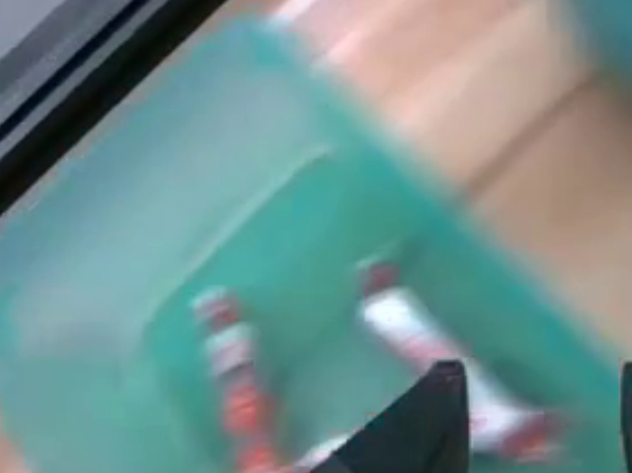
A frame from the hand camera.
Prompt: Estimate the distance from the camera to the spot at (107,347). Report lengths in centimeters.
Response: 27.8 centimetres

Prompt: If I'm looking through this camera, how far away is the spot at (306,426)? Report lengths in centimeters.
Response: 24.5 centimetres

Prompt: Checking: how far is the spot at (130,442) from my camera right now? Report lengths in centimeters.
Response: 26.8 centimetres

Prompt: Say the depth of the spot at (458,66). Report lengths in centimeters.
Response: 26.3 centimetres

